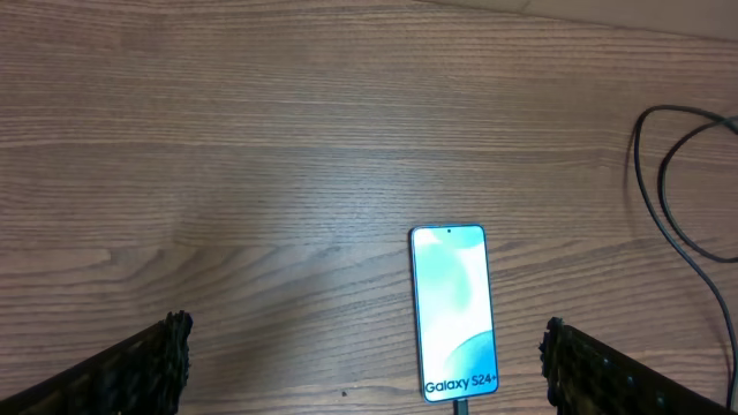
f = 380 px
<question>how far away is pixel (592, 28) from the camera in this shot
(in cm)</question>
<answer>44.0 centimetres</answer>
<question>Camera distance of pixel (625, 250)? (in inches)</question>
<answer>16.0 inches</answer>
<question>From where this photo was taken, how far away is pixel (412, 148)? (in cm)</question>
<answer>37.0 centimetres</answer>
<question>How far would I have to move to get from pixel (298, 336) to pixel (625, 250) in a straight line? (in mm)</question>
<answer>358 millimetres</answer>
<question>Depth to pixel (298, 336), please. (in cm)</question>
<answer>32.3 centimetres</answer>
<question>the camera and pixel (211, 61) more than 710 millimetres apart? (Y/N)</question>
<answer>N</answer>
